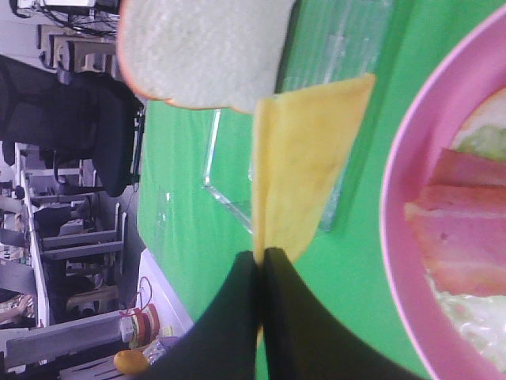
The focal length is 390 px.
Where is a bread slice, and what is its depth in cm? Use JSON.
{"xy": [198, 53], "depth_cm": 30.3}
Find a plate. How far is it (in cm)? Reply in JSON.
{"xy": [471, 73], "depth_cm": 18.9}
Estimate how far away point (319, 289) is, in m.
0.306
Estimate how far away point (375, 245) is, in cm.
25.9
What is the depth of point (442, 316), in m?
0.202
